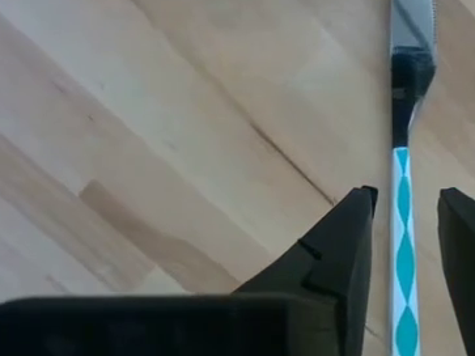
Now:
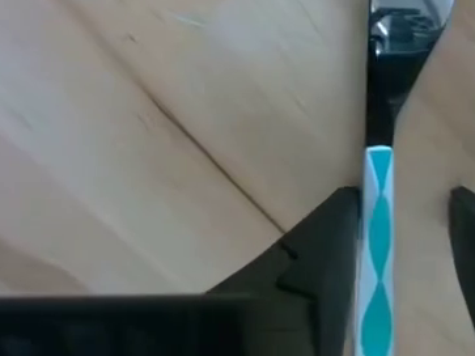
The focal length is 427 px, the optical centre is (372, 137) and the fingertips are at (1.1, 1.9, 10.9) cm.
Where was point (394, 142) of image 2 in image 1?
[408, 144]
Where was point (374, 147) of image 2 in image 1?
[398, 148]
